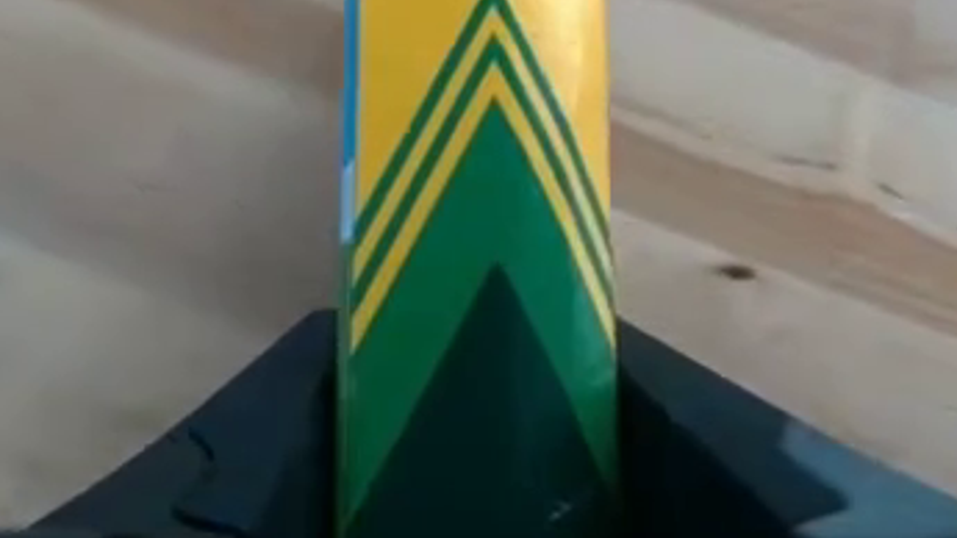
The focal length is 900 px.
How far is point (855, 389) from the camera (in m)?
0.16
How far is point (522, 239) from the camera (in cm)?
8.0
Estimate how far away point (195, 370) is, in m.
0.15
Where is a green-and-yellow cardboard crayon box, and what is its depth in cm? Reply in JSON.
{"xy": [481, 378], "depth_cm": 7.9}
